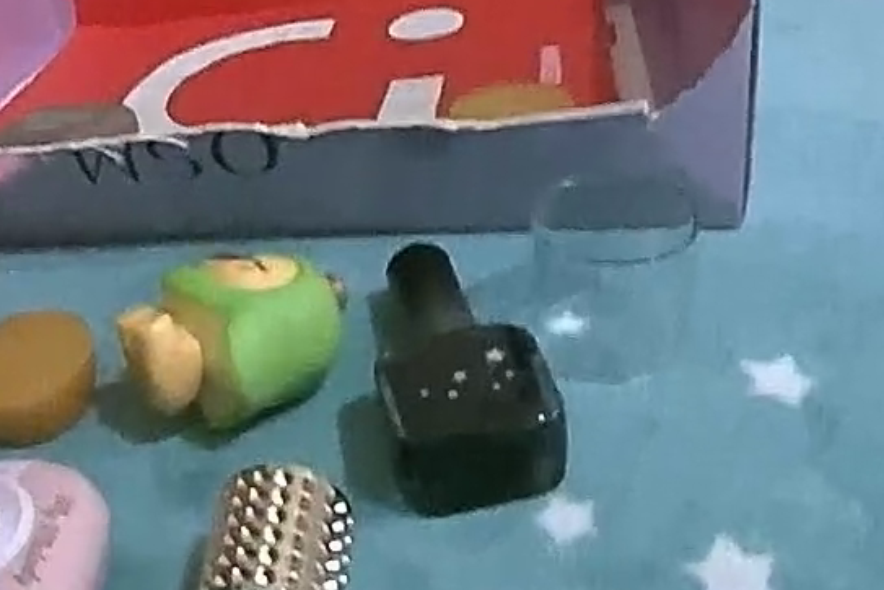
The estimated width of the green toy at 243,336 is 4.8 centimetres.
